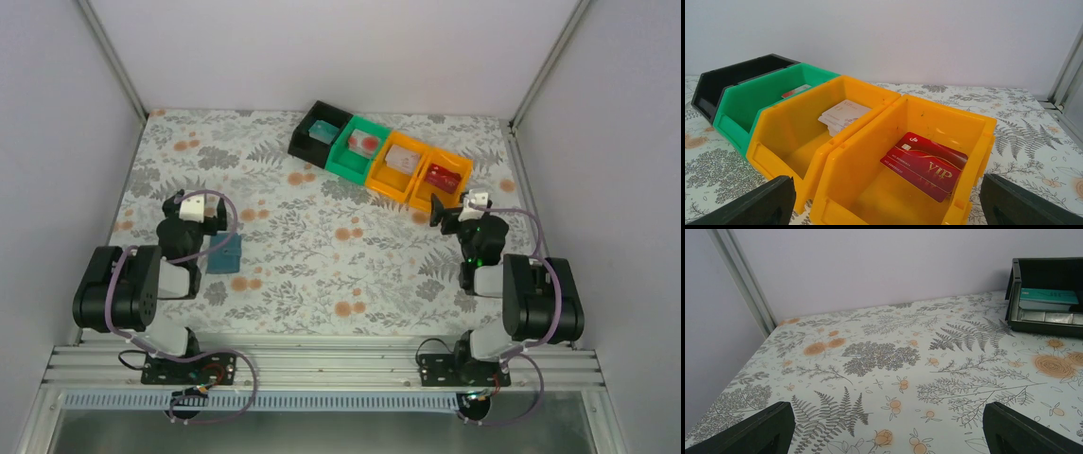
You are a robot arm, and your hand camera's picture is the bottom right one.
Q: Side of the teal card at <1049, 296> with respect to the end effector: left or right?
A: right
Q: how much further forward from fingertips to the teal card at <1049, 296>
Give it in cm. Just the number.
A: 30.4
